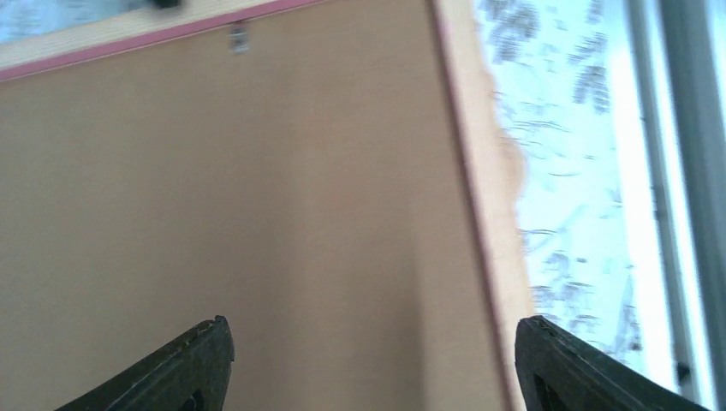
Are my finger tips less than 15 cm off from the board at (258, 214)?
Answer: yes
